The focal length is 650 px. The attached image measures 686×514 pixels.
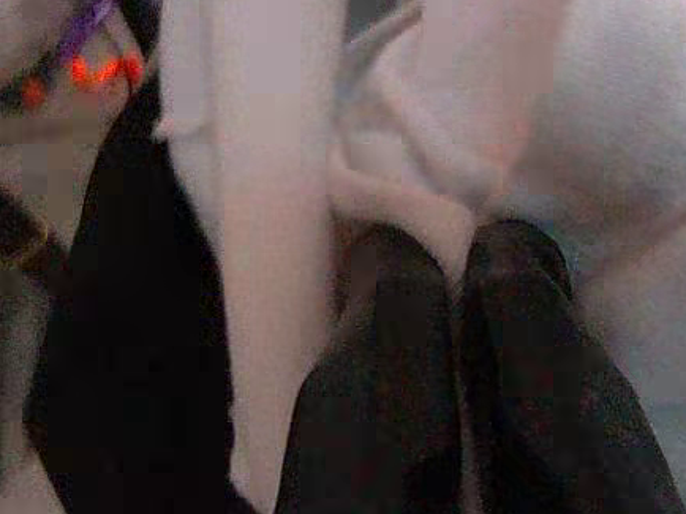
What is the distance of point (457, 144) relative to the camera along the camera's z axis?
8.4cm

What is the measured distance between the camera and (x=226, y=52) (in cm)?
11.1

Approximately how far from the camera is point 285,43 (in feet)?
0.35

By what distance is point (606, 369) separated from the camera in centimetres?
6.3

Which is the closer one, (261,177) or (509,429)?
(509,429)

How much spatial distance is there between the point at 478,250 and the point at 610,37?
28mm

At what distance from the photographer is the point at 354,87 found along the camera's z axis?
0.329ft

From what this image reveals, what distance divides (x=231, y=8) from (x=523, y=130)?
0.06 meters

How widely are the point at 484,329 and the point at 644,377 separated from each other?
0.03 m

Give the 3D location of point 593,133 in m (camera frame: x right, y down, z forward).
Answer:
(0.030, -0.015, 0.074)

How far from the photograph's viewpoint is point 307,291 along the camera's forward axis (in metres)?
0.10

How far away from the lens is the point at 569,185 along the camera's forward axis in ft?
0.26

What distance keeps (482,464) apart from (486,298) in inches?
0.68

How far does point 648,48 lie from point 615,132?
1.0 centimetres

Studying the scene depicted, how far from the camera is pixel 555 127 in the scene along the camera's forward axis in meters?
0.07

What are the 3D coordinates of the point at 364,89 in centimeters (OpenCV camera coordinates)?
(0.3, -2.6, 9.8)

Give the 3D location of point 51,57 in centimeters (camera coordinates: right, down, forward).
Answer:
(-42.6, -29.4, 97.7)

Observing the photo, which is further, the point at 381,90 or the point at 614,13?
the point at 381,90

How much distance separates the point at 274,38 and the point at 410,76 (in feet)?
0.09

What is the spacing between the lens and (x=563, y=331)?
0.07 metres

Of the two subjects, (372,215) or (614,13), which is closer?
(614,13)
